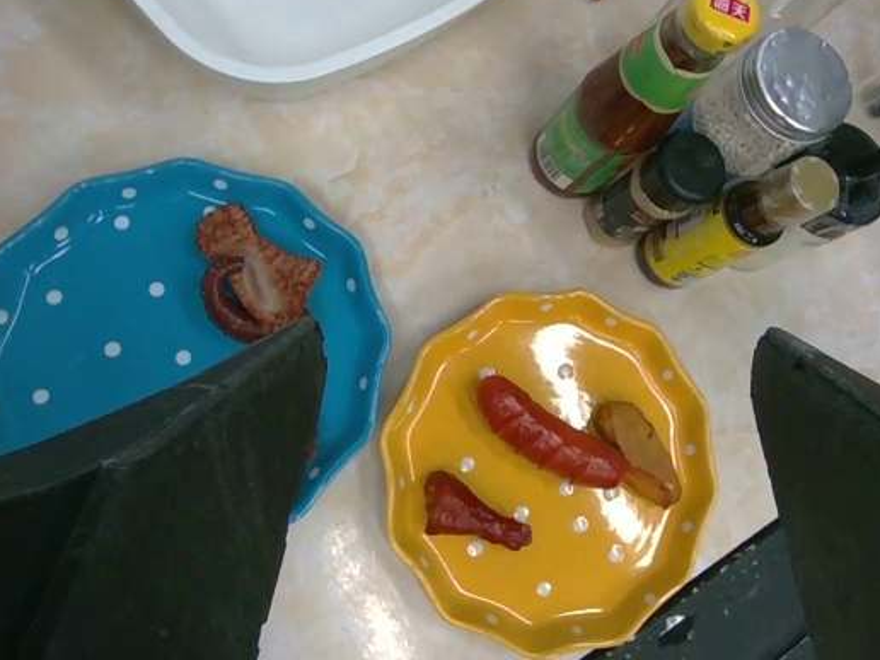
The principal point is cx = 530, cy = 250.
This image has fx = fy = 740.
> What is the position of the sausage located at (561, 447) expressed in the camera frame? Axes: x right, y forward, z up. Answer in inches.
[0.7, 15.5, -4.2]
